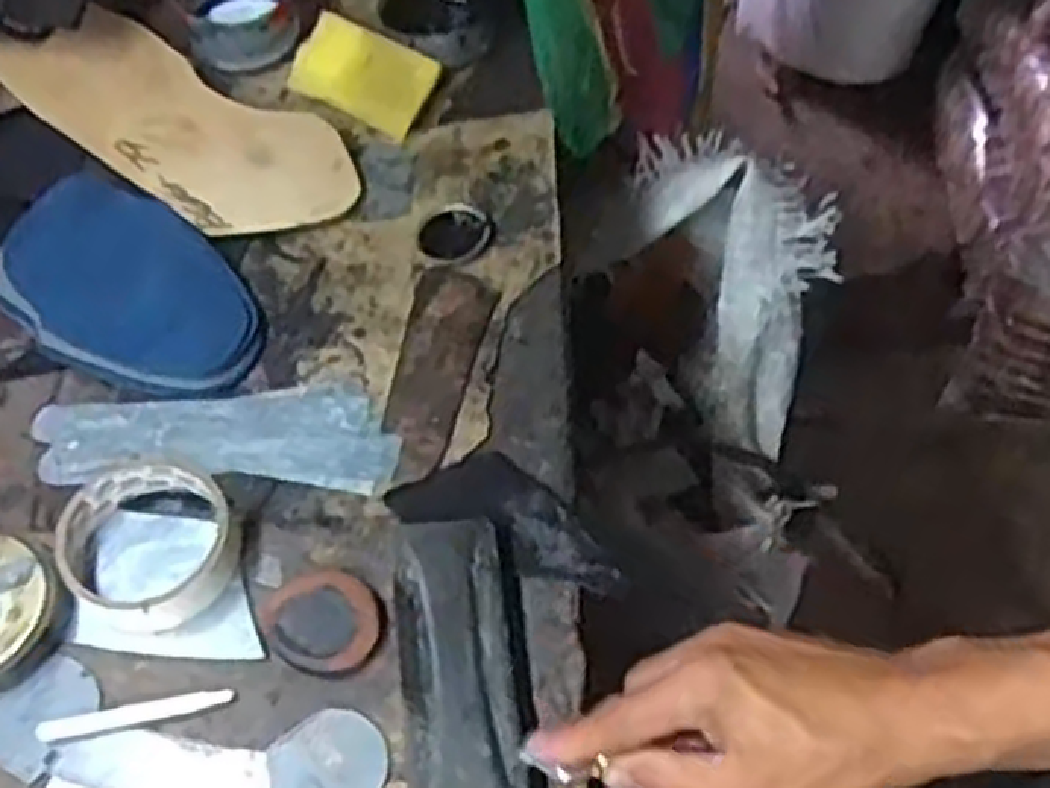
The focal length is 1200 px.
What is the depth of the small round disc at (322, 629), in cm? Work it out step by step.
Edge pixels: (260, 622), (384, 622)
Real size: about 5.8 cm
Size in the image = 384 - 260 = 124 px
Distance from the camera = focal length * real size / size in the image = 1200 * 5.8 / 124 = 56.1 cm
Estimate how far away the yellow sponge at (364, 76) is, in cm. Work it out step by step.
Edge pixels: (301, 44), (425, 104)
Real size: about 8.6 cm
Size in the image = sqrt((425 - 301)^2 + (104 - 44)^2) = 138 px
Distance from the camera = focal length * real size / size in the image = 1200 * 8.6 / 138 = 74.8 cm
